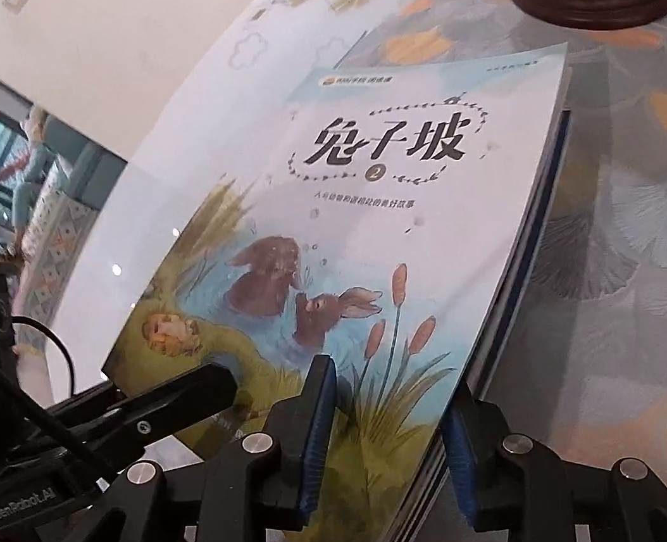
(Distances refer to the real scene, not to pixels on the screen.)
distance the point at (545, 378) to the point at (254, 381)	4.5 inches
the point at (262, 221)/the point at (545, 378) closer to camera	the point at (545, 378)
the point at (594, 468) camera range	2.5 inches
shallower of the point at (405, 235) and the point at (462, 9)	the point at (405, 235)
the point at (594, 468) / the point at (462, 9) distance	12.2 inches
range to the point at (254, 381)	5.8 inches
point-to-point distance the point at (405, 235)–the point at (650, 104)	5.9 inches
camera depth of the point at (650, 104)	5.3 inches
